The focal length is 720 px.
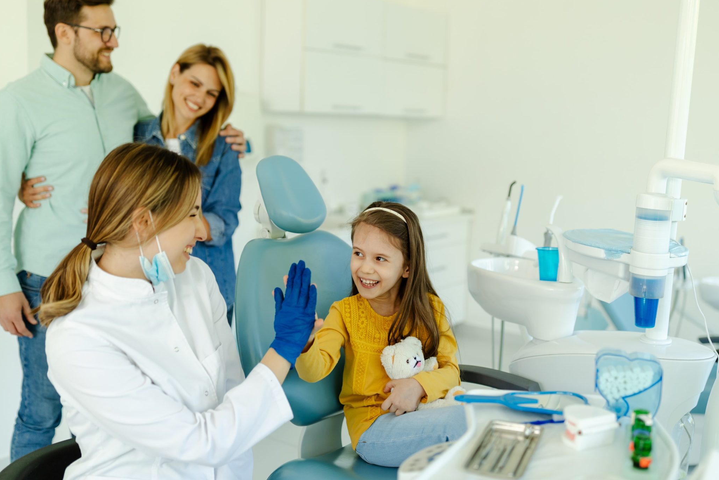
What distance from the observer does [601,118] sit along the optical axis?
3802 millimetres

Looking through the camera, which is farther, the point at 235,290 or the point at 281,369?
the point at 235,290

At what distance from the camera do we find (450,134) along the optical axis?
14.4 ft

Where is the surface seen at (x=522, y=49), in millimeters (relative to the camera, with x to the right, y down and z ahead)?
(918, -1072, 4023)

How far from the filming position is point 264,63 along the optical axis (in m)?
3.47

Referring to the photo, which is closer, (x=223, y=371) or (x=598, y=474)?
(x=598, y=474)

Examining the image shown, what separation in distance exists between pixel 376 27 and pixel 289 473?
2.86m

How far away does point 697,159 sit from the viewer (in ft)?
11.6

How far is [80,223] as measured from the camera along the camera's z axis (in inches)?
82.2

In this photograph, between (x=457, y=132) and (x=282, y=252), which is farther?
(x=457, y=132)

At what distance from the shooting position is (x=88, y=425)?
1.26 m

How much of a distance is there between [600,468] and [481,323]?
3.39 metres

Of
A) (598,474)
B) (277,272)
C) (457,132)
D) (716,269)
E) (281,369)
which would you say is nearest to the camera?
(598,474)

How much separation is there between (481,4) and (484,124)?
69cm

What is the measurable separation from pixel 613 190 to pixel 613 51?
0.72m

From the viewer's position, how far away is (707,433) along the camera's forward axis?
4.70ft

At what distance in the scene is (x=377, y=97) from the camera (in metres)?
3.91

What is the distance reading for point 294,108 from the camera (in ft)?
11.3

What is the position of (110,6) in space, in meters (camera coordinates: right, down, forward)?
(-0.75, -0.71, 2.18)

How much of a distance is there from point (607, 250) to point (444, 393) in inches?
18.7

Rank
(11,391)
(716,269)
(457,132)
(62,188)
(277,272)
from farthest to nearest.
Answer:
(457,132) → (716,269) → (11,391) → (62,188) → (277,272)

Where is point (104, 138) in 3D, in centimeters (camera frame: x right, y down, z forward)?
(-76, -30, 216)

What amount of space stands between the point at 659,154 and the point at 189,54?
2482mm
